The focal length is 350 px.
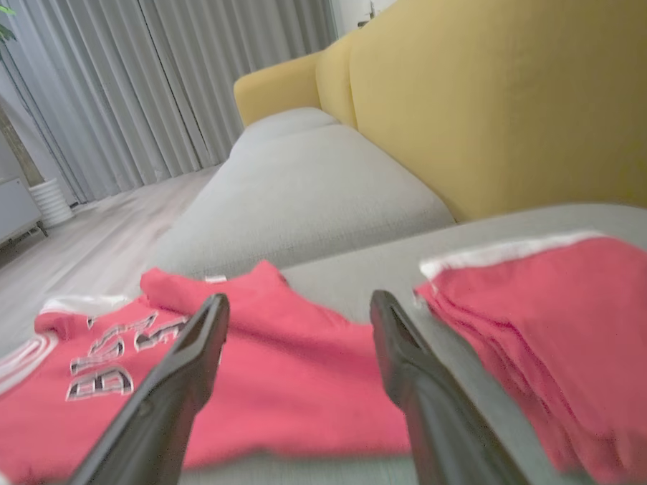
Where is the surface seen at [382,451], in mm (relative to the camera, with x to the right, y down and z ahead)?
(32, 110, 179)

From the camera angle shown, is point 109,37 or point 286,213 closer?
point 286,213

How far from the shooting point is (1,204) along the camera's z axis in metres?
2.215

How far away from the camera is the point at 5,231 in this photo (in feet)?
7.177

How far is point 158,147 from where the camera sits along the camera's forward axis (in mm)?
3448

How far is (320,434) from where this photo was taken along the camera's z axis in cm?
18.2

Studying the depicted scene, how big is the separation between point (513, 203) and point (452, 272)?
1.255ft

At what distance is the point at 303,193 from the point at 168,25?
3.250m

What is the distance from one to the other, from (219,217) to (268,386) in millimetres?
519

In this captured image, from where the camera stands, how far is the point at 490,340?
0.185 meters

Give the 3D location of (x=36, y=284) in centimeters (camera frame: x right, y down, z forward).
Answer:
(-149.8, 21.1, 169.7)

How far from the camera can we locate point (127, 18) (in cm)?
301.3

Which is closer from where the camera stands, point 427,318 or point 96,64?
point 427,318

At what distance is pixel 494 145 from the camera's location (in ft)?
1.763

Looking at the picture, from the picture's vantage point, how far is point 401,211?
1.935 ft

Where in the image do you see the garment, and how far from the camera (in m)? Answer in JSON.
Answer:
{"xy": [51, 404], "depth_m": 0.258}

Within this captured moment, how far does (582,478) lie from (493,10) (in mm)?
527

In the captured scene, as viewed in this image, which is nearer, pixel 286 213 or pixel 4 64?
pixel 286 213
